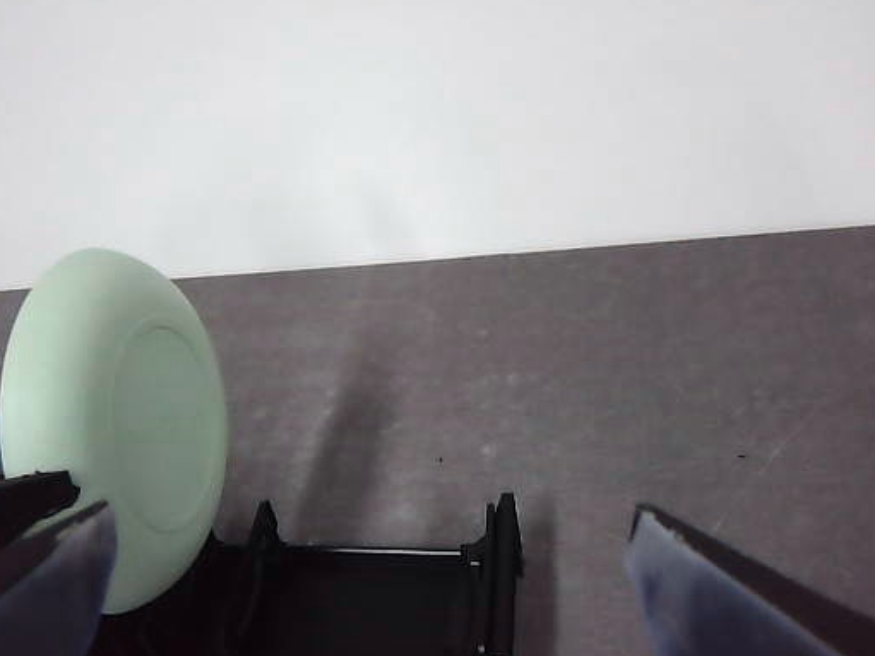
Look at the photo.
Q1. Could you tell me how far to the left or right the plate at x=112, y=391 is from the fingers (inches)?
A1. I'd say 5.2 inches to the left.

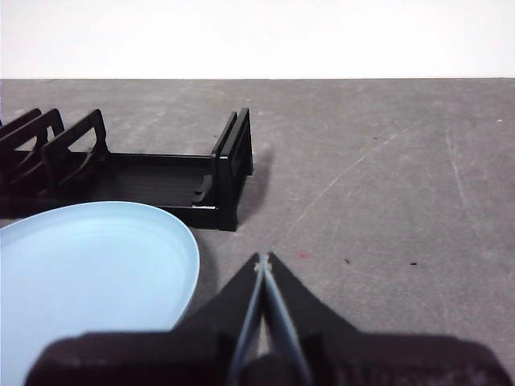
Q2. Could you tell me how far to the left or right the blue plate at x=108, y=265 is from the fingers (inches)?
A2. I'd say 5.1 inches to the left.

